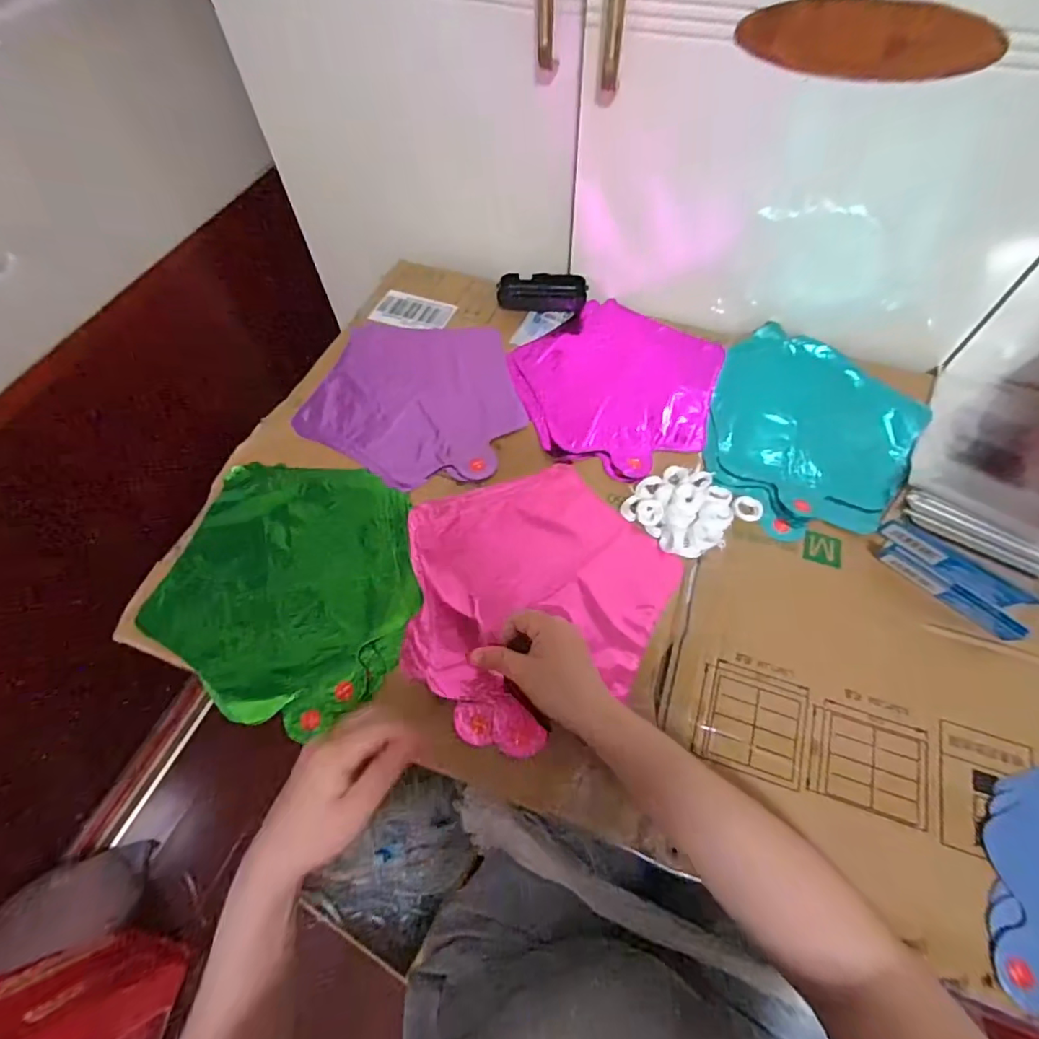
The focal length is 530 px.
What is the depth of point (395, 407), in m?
0.583
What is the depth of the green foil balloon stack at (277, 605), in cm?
48.2
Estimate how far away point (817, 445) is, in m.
0.547
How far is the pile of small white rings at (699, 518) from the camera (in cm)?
50.9
